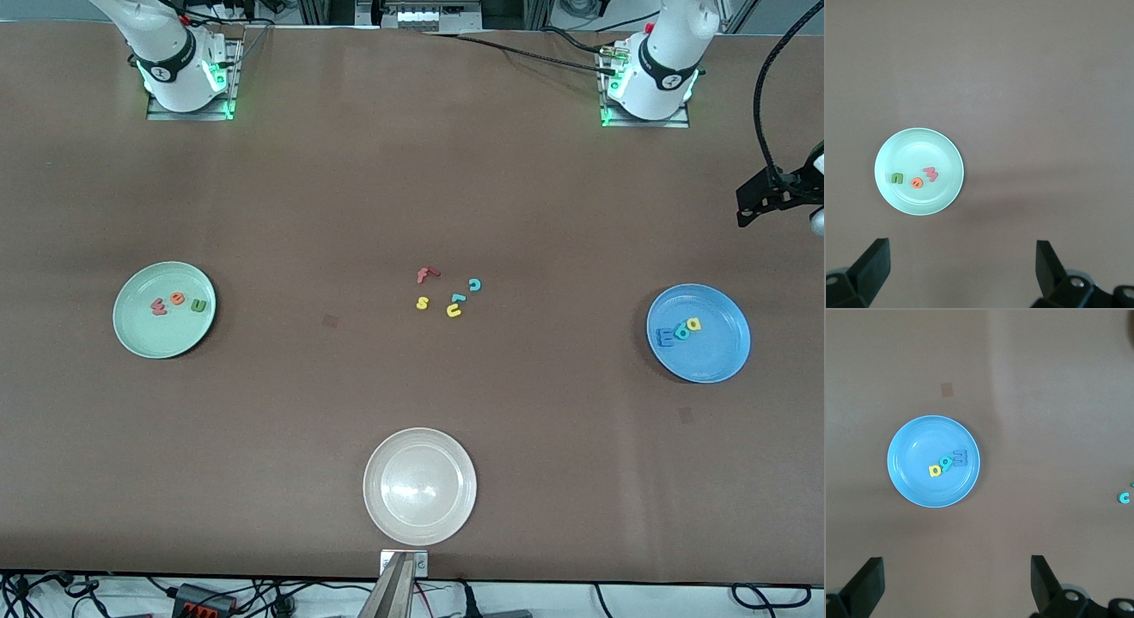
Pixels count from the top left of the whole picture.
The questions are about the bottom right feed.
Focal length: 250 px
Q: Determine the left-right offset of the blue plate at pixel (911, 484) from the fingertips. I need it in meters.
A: 0.129 m to the left
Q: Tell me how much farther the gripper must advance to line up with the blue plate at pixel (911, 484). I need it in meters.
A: 0.387 m
